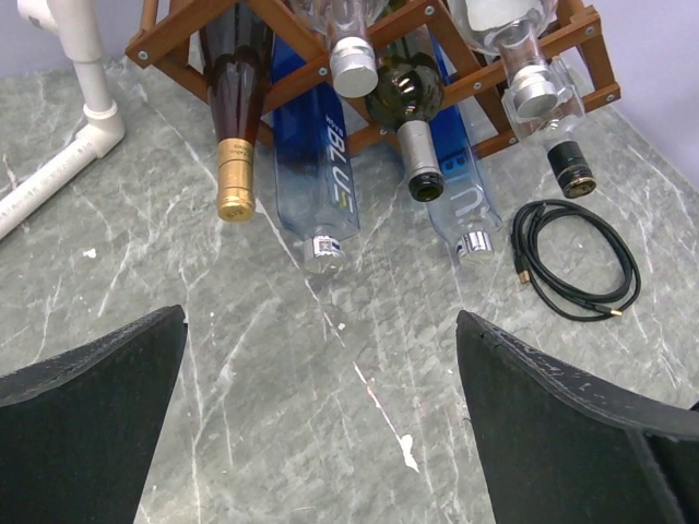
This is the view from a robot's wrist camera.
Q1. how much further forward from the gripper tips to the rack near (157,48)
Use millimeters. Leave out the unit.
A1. 306

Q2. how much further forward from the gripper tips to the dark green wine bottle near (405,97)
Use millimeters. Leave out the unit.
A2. 296

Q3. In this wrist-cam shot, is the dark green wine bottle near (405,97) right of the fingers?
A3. Yes

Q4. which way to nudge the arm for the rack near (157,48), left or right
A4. left

